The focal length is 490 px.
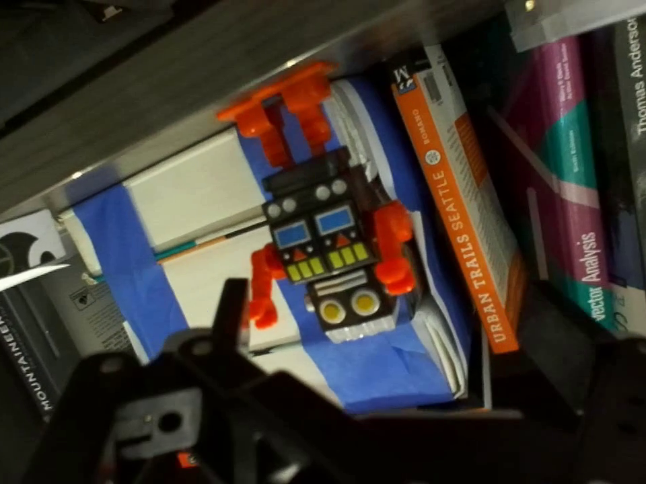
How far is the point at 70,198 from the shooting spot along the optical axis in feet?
0.814

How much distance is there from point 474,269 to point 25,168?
221 millimetres

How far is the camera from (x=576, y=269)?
30.3 cm

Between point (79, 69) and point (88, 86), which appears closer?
point (88, 86)

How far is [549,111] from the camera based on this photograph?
28.6 cm

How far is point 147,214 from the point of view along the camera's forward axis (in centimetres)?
28.5

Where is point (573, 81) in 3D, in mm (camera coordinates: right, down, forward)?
(136, -88, 277)

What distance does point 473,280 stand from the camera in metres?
0.277

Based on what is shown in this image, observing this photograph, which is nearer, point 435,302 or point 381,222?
point 381,222

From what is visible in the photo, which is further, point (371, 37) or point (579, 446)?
point (371, 37)

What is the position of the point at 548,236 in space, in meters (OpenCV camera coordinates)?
(0.142, -0.003, 0.322)

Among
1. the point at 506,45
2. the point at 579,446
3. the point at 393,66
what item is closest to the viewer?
the point at 579,446

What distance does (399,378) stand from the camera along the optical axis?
10.72 inches

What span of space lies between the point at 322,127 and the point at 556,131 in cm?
17.7

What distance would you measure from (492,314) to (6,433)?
49.8 centimetres

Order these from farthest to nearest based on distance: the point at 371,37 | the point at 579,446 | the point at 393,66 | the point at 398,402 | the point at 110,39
the point at 110,39 → the point at 398,402 → the point at 393,66 → the point at 371,37 → the point at 579,446

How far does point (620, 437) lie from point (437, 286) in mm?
188

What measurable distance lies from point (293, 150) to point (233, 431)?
0.123 m

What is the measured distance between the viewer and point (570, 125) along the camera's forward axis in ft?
0.928

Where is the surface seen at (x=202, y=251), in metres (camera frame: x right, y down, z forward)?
(-0.069, 0.006, 0.280)

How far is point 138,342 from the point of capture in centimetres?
33.8

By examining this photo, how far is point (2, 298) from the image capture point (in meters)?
0.464

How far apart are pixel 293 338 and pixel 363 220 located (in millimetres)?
133
